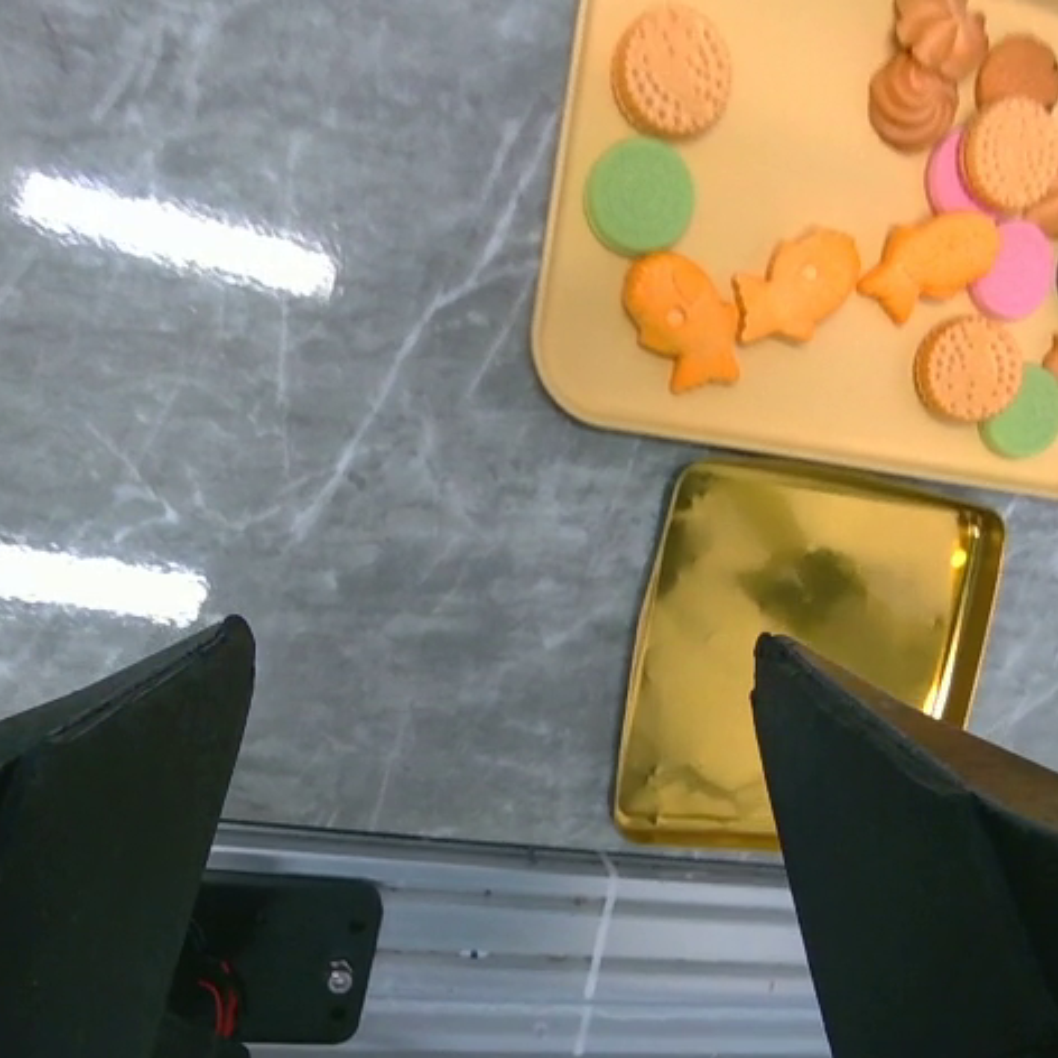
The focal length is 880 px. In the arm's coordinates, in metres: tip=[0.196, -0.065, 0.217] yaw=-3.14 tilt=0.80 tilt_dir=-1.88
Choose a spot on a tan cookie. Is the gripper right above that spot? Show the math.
Tan cookie: pixel (669, 61)
Spot straight below the gripper: (365, 523)
Gap right in the picture ~ 0.116 m
Gap up in the picture ~ 0.181 m
Picture right, in the arm's axes = (cos(yaw), sin(yaw)) = (cos(-3.14), sin(-3.14)) = (-1.000, -0.002)
Picture up, in the arm's axes = (-sin(yaw), cos(yaw)) = (0.002, -1.000)
Move = gap right * picture right + gap up * picture up = 0.116 * (-1.000, -0.002) + 0.181 * (0.002, -1.000) = (-0.116, -0.181) m
Goal = tip + move = (0.196, -0.065) + (-0.116, -0.181) = (0.080, -0.246) m
Distance to move = sqrt((-0.116)**2 + (-0.181)**2) = 0.215 m
Lined up (within 0.02 m)? 0.215 >= 0.02, so no
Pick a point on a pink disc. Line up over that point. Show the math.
Pink disc: pixel (1018, 281)
Spot straight below the gripper: (365, 523)
Gap right in the picture ~ 0.295 m
Gap up in the picture ~ 0.109 m
Picture right, in the arm's axes = (cos(yaw), sin(yaw)) = (cos(-3.14), sin(-3.14)) = (-1.000, -0.002)
Picture up, in the arm's axes = (-sin(yaw), cos(yaw)) = (0.002, -1.000)
Move = gap right * picture right + gap up * picture up = 0.295 * (-1.000, -0.002) + 0.109 * (0.002, -1.000) = (-0.295, -0.110) m
Goal = tip + move = (0.196, -0.065) + (-0.295, -0.110) = (-0.099, -0.175) m
Distance to move = sqrt((-0.295)**2 + (-0.110)**2) = 0.315 m
Lined up already (within 0.02 m)? 0.315 >= 0.02, so no
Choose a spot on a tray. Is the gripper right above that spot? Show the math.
Tray: pixel (794, 158)
Spot straight below the gripper: (365, 523)
Gap right in the picture ~ 0.179 m
Gap up in the picture ~ 0.153 m
Picture right, in the arm's axes = (cos(yaw), sin(yaw)) = (cos(-3.14), sin(-3.14)) = (-1.000, -0.002)
Picture up, in the arm's axes = (-sin(yaw), cos(yaw)) = (0.002, -1.000)
Move = gap right * picture right + gap up * picture up = 0.179 * (-1.000, -0.002) + 0.153 * (0.002, -1.000) = (-0.179, -0.153) m
Goal = tip + move = (0.196, -0.065) + (-0.179, -0.153) = (0.017, -0.218) m
Distance to move = sqrt((-0.179)**2 + (-0.153)**2) = 0.235 m
Lined up (within 0.02 m)? 0.235 >= 0.02, so no
